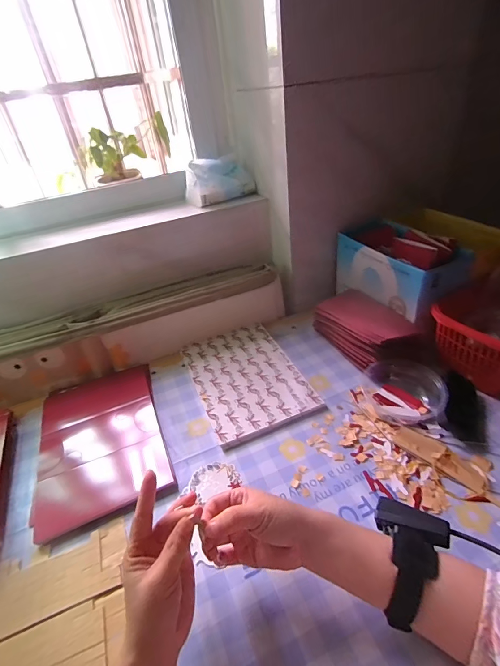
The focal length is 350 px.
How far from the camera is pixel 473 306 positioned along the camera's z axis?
0.590 meters

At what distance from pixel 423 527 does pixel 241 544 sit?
181 millimetres

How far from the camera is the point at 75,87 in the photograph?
0.872m

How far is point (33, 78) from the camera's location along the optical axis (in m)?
0.825

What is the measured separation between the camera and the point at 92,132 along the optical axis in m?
0.807

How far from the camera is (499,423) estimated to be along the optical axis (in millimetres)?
497

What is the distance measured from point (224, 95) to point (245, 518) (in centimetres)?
77.5

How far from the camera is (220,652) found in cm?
32.8

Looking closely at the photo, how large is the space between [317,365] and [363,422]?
0.491ft

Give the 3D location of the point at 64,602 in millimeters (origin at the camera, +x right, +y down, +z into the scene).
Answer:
(-196, 286, 373)

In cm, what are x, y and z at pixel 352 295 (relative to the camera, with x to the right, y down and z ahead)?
(20.6, -7.5, 70.6)

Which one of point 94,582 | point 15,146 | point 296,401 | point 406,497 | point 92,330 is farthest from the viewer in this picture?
point 15,146

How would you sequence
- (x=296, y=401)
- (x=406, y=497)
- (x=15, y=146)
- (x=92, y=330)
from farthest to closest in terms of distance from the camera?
(x=15, y=146) > (x=92, y=330) > (x=296, y=401) > (x=406, y=497)

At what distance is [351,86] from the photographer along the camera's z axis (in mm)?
604

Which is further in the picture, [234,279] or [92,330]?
[234,279]

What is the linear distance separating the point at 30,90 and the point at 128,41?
0.272 metres

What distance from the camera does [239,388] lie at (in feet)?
1.957

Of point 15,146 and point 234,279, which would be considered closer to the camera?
point 234,279

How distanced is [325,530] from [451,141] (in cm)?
87.5

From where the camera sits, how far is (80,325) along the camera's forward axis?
619 mm

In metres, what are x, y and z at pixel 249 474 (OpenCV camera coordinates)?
(0.000, 0.191, 0.476)

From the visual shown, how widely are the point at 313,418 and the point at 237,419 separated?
116mm

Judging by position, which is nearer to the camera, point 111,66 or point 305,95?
point 305,95
